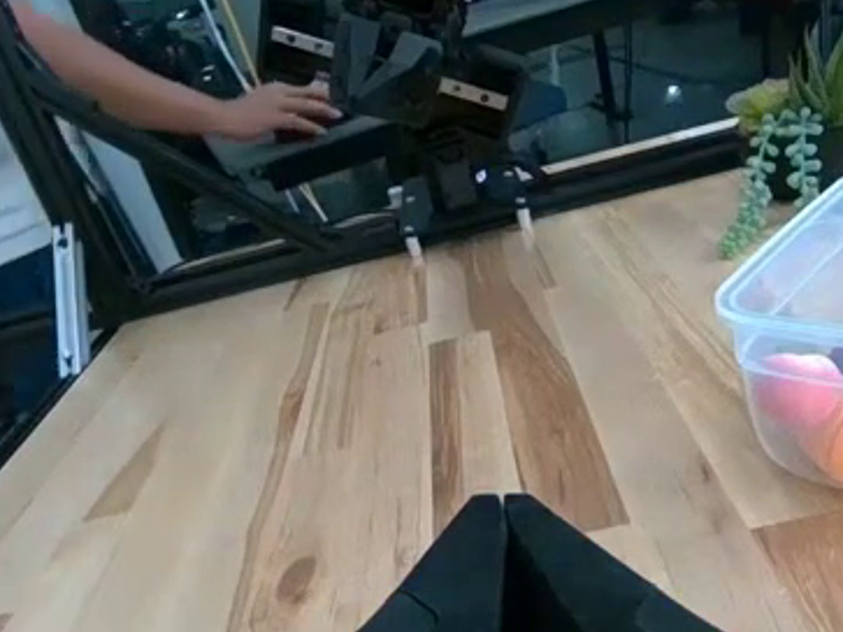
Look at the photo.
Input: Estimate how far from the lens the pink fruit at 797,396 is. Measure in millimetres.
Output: The depth is 292 millimetres.
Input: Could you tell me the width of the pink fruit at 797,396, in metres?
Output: Maybe 0.032 metres.
